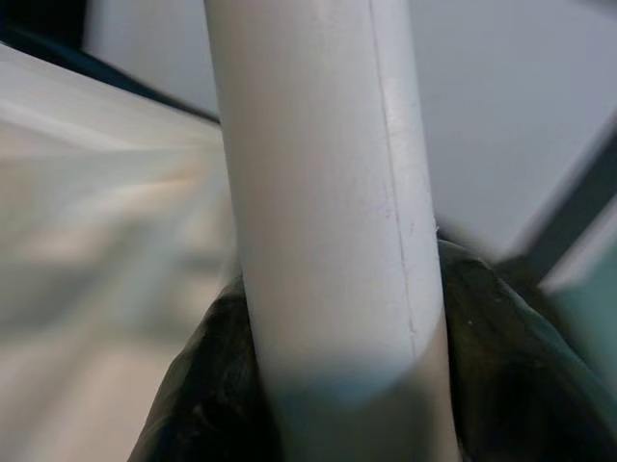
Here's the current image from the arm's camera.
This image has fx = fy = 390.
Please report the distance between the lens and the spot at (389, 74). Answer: Approx. 6.0 cm
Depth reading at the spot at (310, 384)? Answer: Approx. 6.1 cm
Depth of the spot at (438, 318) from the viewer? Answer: Approx. 6.4 cm
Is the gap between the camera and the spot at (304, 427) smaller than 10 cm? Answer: Yes
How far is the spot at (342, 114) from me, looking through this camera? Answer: Approx. 5.8 cm
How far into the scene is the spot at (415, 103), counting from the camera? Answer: Approx. 6.4 cm
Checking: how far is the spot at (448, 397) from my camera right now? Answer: Approx. 6.3 cm
